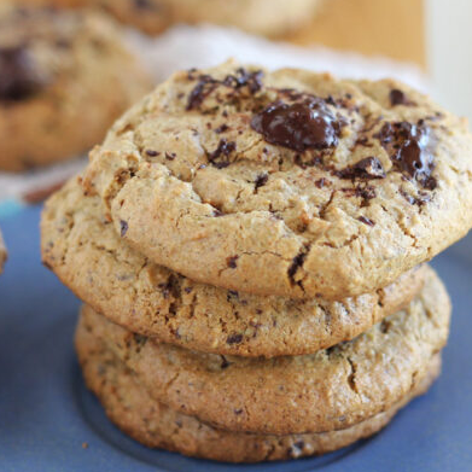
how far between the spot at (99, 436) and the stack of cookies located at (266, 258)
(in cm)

around 6.0 centimeters

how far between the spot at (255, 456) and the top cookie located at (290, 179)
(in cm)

around 5.7 centimeters

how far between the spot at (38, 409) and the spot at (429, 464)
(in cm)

around 8.1 centimeters

